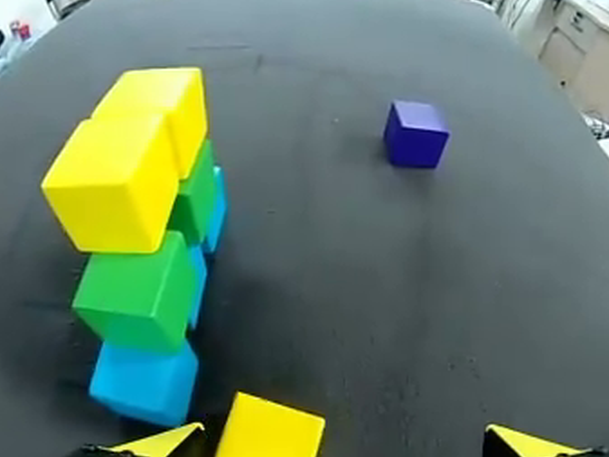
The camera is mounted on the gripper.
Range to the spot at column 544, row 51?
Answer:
~162.4 cm
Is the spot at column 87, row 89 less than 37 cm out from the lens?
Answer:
yes
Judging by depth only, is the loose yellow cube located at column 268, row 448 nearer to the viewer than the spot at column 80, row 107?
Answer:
yes
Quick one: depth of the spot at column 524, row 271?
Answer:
~18.8 cm
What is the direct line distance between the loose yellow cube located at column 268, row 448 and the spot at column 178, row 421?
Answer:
~3.9 cm
